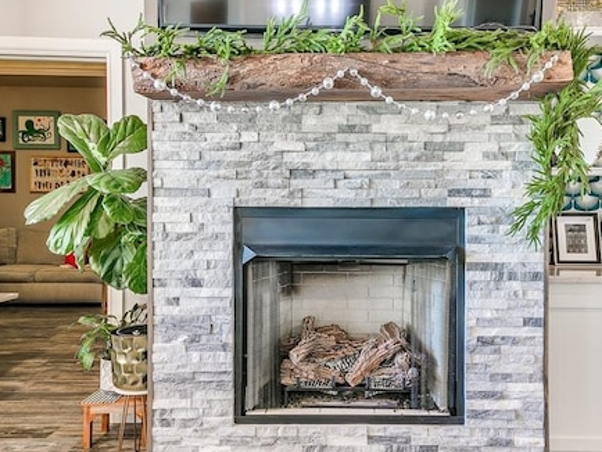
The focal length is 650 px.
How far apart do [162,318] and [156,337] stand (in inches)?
3.2

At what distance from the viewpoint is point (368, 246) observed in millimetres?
2462

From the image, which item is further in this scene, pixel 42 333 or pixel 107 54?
pixel 42 333

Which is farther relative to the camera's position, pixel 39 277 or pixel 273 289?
pixel 39 277

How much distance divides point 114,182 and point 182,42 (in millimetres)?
596

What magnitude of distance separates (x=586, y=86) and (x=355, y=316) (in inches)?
52.2

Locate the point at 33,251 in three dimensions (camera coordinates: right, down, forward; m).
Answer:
(-3.25, 0.32, 8.09)

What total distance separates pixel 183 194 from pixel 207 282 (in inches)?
13.6

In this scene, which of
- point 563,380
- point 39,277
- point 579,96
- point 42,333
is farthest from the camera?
point 39,277

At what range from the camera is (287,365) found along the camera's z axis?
2717 millimetres

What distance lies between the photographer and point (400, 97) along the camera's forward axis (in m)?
2.39

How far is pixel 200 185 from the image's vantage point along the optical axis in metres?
2.50

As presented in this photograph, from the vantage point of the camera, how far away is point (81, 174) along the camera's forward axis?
28.7 ft

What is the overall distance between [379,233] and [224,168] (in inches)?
25.2

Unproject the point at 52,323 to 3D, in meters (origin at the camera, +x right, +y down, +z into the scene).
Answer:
(-2.47, 0.98, 6.57)

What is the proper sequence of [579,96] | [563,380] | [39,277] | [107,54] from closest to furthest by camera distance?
[579,96] < [563,380] < [107,54] < [39,277]

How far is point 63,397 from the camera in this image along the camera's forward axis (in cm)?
398

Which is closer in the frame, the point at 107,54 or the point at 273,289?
the point at 273,289

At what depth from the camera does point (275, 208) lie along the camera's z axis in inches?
98.3

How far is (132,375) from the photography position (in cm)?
275

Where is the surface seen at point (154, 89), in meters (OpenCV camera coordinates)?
(-0.52, -0.48, 2.35)

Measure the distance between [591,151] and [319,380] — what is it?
167 centimetres

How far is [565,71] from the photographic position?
2220mm
